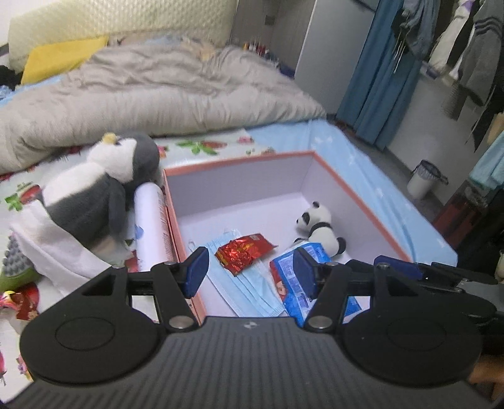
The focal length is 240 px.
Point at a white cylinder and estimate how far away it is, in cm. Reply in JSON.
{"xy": [153, 226], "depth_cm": 35.9}
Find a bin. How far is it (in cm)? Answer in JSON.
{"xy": [422, 182], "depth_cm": 160.4}
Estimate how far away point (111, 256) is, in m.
0.356
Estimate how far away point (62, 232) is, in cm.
25.9
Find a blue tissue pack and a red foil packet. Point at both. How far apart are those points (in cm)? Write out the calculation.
Blue tissue pack: pixel (290, 299), depth ~ 34.7 cm
Red foil packet: pixel (244, 253), depth ~ 39.3 cm
Gap in the image plane ~ 9.9 cm
Depth gap = 39.3 - 34.7 = 4.6 cm
Total distance = sqrt(gap in the image plane**2 + depth gap**2) = sqrt(9.9**2 + 4.6**2) = 10.9 cm
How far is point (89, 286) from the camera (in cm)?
6.8
